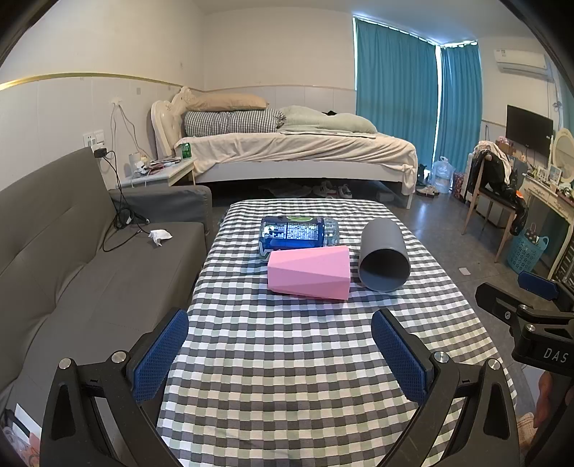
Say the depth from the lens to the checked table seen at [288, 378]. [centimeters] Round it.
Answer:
18 cm.
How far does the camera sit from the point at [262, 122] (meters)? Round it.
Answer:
1.63 m.
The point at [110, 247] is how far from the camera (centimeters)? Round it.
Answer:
72 cm.
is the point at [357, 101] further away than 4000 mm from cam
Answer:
Nope.
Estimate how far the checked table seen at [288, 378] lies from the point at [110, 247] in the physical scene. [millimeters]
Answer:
931 mm.
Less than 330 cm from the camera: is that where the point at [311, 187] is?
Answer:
Yep.
